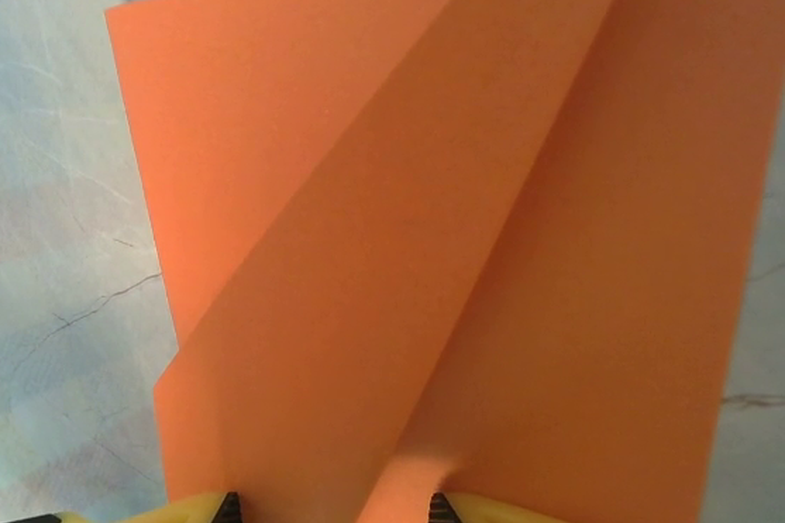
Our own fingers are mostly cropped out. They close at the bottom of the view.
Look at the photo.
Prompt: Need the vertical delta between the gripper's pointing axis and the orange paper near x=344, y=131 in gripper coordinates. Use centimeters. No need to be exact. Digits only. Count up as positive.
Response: +6

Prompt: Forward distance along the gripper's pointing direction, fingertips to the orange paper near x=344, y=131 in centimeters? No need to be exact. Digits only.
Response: 1

